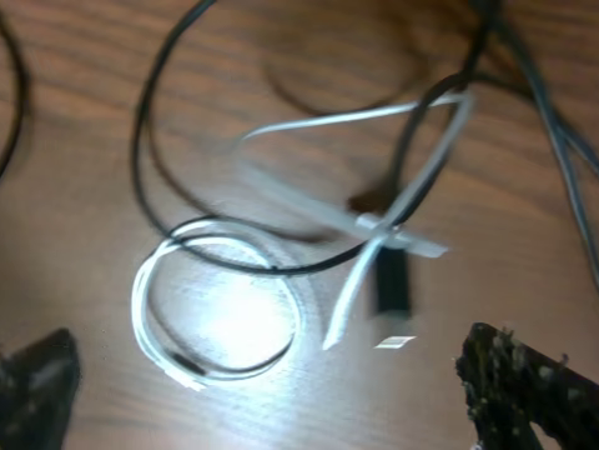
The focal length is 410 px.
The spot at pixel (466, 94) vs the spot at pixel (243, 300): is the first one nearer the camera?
Yes.

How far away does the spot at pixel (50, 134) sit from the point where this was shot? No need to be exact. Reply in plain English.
Maybe 8 inches.

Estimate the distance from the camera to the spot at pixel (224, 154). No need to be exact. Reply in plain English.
Depth: 8 inches.

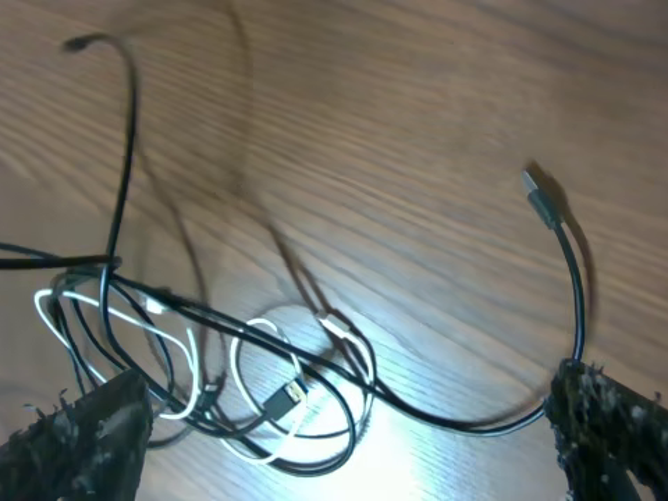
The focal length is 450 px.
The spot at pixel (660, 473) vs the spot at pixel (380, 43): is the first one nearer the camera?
Yes.

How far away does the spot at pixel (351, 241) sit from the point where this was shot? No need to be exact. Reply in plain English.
Maybe 12 inches.

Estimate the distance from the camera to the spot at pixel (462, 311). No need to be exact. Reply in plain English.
Depth: 11 inches.

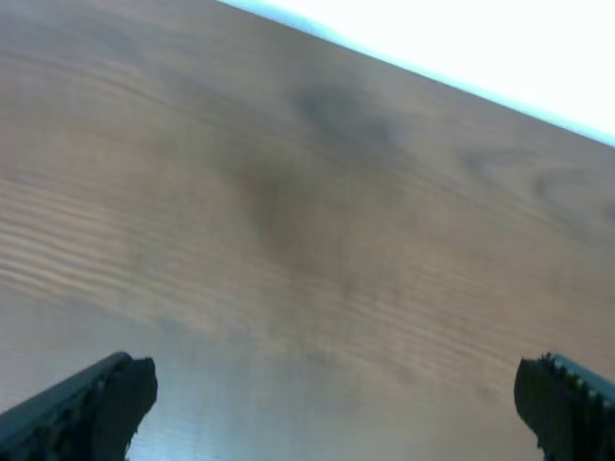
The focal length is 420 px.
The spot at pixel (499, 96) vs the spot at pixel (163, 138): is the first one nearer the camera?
No.

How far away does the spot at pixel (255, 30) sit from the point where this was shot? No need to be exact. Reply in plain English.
Maybe 18 inches.

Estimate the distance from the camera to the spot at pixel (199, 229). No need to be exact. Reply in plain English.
Depth: 16 inches.

